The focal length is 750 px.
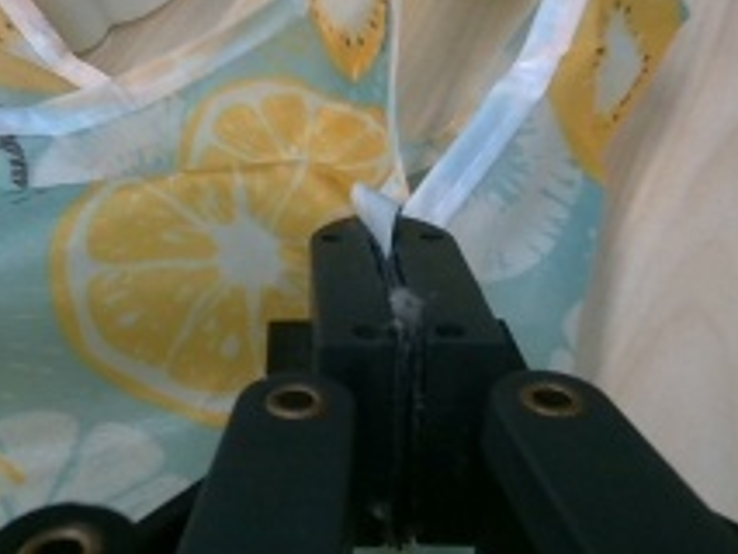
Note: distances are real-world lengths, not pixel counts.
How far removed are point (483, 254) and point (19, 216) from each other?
90 millimetres

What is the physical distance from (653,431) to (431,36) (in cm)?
10.8

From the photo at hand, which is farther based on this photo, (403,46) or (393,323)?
(403,46)

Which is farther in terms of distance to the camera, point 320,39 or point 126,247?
point 320,39

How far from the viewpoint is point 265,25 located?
0.171m

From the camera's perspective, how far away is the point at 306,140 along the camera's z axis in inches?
6.56

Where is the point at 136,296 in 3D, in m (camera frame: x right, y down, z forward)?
(-0.045, 0.004, 0.142)

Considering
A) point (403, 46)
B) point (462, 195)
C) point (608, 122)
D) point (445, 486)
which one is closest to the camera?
point (445, 486)

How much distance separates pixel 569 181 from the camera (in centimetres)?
14.3

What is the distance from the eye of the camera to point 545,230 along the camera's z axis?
0.141 meters

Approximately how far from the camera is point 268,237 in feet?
0.489

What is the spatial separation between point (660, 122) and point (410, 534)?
12.3 centimetres

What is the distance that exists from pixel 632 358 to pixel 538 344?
0.079ft

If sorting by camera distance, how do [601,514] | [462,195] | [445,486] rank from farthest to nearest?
[462,195]
[445,486]
[601,514]

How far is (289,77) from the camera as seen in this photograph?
0.560ft

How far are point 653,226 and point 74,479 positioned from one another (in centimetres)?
12.5

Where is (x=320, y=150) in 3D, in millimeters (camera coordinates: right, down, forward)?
(-11, -28, 166)

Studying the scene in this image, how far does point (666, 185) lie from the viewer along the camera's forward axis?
0.164m

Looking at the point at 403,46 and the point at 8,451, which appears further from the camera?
the point at 403,46

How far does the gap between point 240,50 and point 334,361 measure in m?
0.113

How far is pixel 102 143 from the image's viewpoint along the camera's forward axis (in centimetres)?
17.0

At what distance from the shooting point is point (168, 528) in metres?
0.064

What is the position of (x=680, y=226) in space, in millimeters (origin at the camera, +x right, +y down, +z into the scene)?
(64, -11, 159)
